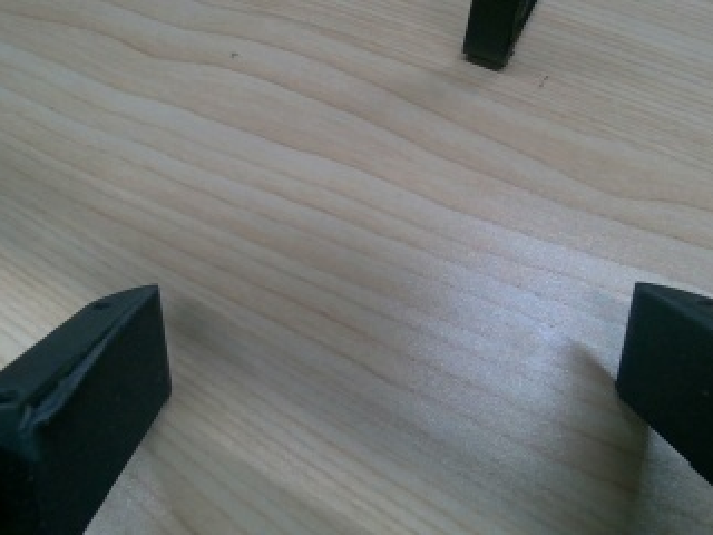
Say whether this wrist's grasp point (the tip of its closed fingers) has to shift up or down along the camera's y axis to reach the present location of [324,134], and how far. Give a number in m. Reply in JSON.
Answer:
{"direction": "up", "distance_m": 0.036}

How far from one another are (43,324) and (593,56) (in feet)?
0.441

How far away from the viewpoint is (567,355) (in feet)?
0.279

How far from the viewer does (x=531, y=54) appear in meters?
0.119

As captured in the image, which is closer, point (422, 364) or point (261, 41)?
point (422, 364)

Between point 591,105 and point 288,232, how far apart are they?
7.6 cm

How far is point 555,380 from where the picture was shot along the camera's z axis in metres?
0.083

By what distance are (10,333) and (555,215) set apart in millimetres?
105

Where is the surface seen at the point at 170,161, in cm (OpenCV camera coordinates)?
(-3.9, -2.2, 10.2)

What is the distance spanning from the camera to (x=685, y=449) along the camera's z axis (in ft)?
0.227

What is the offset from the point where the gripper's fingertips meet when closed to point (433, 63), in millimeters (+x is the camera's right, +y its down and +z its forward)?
(12, -56, 4)

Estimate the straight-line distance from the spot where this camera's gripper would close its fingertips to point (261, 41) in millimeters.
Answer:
69

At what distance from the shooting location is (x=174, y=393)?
0.080m

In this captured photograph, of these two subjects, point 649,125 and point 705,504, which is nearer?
point 705,504

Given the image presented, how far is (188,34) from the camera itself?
120mm

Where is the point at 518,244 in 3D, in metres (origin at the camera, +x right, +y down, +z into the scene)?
(0.031, -0.005, 0.095)

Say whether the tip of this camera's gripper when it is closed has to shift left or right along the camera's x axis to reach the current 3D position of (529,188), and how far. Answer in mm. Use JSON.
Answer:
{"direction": "right", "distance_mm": 30}

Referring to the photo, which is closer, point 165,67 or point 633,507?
point 633,507

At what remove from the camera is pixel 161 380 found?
0.236 ft

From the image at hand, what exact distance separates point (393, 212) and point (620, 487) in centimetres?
6.0

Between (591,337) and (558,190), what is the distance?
3.2cm

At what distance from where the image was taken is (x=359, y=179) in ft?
0.331

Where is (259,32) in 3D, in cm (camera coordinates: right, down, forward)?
(-2.4, -5.9, 12.1)

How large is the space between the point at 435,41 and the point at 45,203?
3.80 inches

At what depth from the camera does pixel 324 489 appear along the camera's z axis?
0.074 m
